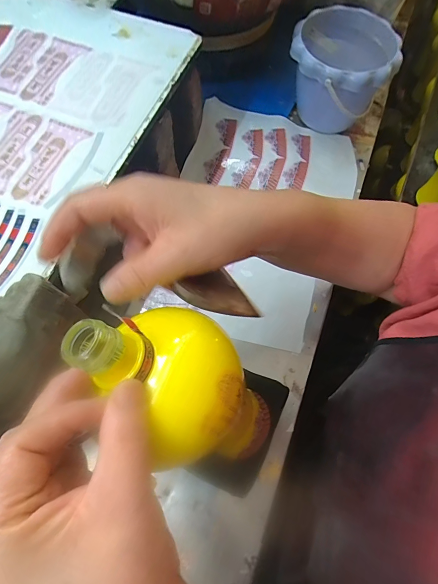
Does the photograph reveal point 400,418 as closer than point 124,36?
Yes

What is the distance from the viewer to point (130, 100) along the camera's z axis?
409 mm

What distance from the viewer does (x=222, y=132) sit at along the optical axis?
1.888 feet

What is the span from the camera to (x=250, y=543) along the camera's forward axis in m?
0.33

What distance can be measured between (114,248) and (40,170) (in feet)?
0.65

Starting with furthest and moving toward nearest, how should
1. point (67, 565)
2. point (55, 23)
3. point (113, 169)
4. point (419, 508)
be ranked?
point (55, 23) > point (113, 169) > point (419, 508) > point (67, 565)

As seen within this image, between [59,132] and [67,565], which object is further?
[59,132]

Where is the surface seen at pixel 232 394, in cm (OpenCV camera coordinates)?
(0.9, 6.1, 18.4)

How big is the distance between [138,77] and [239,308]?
35.9cm

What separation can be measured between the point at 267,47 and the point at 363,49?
7.37 inches

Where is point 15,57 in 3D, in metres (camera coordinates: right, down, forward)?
(-0.248, -0.286, 0.448)

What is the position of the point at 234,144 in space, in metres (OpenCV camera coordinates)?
(0.029, -0.242, 0.560)

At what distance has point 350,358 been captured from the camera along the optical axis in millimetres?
1045

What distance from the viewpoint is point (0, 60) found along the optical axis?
446mm

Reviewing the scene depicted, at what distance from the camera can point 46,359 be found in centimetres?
30.0

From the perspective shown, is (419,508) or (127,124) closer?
(419,508)

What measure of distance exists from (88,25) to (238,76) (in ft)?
0.96

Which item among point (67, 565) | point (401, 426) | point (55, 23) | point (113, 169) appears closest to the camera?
point (67, 565)

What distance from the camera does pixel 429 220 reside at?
279mm

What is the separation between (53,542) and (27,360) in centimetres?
19.2

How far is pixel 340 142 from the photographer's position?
579 millimetres

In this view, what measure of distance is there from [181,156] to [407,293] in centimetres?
39.4

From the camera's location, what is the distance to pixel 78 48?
1.478ft
